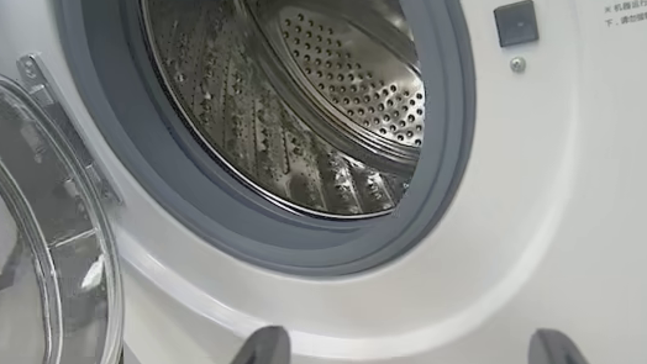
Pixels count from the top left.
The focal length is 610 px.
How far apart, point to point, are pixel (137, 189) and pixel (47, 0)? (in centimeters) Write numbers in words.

Sixteen centimetres.

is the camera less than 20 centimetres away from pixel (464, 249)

No.

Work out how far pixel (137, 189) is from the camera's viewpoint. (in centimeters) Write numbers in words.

Fifty-five centimetres.

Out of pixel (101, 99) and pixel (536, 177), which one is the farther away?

Pixel (101, 99).

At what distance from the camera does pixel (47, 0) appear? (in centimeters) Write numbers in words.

Forty-nine centimetres.

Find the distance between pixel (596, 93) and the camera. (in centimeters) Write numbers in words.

Thirty-one centimetres.

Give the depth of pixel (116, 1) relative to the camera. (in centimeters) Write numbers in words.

Fifty-one centimetres.

